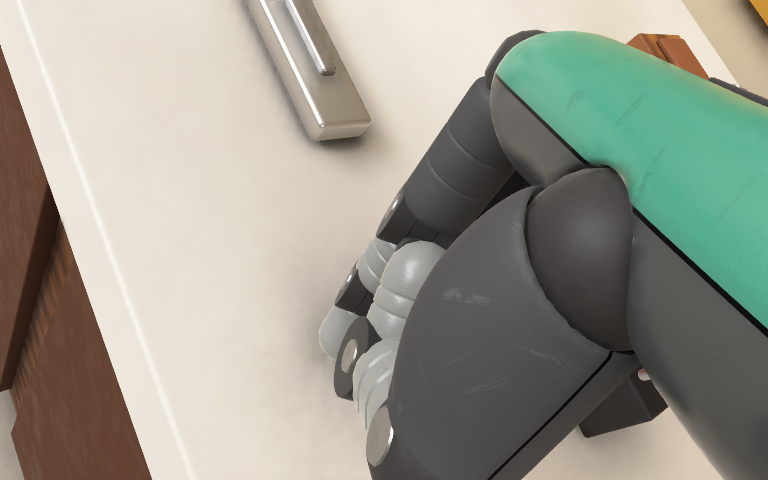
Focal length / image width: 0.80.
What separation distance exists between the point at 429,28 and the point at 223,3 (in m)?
0.128

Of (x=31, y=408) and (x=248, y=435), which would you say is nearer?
(x=248, y=435)

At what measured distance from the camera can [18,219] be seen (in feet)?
1.793

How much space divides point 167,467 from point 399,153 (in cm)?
17.0

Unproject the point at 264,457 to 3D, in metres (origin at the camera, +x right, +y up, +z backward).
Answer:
(-0.038, -0.070, -0.199)

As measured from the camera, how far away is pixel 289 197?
9.88 inches

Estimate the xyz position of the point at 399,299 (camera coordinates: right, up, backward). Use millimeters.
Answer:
(4, -16, -163)

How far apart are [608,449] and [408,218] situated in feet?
0.563

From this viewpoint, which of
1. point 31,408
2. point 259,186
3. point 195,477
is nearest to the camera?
point 195,477

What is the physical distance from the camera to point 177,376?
0.642ft

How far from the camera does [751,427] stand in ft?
0.230

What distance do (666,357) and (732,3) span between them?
1055 mm

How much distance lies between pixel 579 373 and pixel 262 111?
0.658ft

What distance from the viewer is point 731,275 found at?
73 millimetres

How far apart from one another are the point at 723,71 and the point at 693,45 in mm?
42

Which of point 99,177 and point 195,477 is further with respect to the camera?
point 99,177

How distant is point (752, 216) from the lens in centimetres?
7.4

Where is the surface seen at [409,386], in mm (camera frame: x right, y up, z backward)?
(5, -27, -115)

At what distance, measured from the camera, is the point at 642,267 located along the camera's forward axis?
0.085 meters

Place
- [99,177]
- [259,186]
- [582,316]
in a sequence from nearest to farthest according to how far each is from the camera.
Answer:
[582,316]
[99,177]
[259,186]

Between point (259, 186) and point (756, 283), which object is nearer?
point (756, 283)

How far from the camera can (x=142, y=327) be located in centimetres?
19.7

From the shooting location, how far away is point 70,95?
22.0 cm
